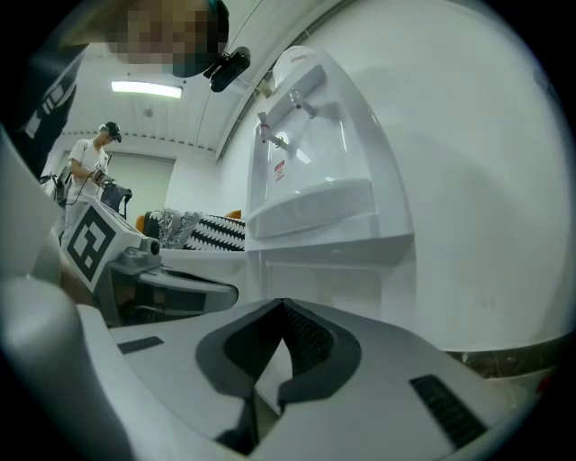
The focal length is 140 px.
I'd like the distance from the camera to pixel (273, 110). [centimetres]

Around 27.6 cm

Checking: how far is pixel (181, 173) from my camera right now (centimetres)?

Around 233.1 cm

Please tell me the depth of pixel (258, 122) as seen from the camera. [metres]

Around 0.318 m

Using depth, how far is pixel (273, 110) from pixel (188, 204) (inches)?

Around 110.3 in

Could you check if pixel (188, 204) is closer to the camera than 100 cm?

No

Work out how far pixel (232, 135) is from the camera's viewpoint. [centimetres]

Around 230.6 cm

